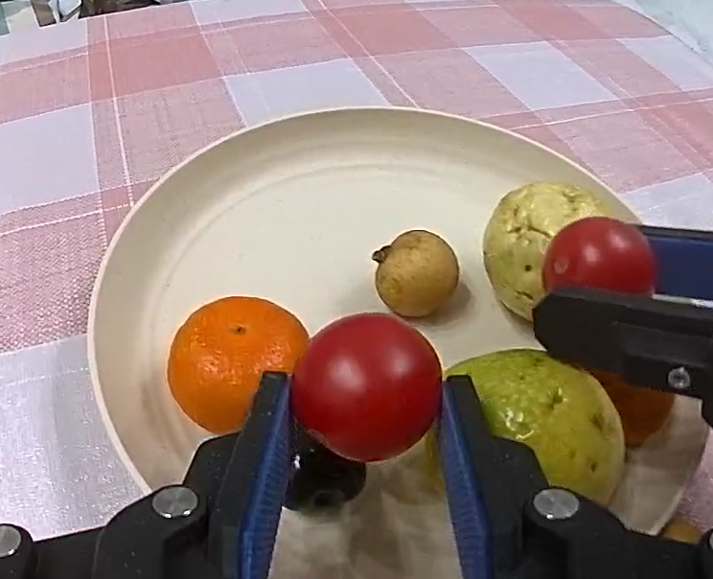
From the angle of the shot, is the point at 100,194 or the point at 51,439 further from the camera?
the point at 100,194

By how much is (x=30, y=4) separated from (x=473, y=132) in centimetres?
115.4

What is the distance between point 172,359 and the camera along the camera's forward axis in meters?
0.15

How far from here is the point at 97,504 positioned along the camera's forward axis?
0.485 ft

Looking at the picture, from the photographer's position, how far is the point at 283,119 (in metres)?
0.23

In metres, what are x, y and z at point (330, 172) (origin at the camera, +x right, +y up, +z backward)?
(-0.011, 0.047, -0.234)

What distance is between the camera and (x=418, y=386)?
11.5cm

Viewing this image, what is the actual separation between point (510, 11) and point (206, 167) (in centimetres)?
30.2

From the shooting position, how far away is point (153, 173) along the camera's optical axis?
0.24 m

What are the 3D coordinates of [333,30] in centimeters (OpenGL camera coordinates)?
(-1.5, 16.1, -34.3)

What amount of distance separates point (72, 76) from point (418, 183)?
0.677 feet

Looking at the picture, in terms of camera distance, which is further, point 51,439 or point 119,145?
point 119,145

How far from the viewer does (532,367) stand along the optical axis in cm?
13.4

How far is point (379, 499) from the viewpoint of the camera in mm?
155

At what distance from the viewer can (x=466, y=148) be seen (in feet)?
0.78

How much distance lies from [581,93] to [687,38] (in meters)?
0.50

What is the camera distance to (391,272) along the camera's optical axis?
0.601ft

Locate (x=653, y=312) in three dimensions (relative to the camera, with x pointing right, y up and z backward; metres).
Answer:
(0.060, -0.006, -0.109)

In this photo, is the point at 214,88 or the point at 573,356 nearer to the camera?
the point at 573,356

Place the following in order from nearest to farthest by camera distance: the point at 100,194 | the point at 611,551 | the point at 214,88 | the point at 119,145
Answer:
the point at 611,551
the point at 100,194
the point at 119,145
the point at 214,88

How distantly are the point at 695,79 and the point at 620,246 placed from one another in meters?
0.33

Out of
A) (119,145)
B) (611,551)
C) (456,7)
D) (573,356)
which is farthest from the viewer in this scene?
(456,7)

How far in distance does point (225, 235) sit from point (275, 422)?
115 mm
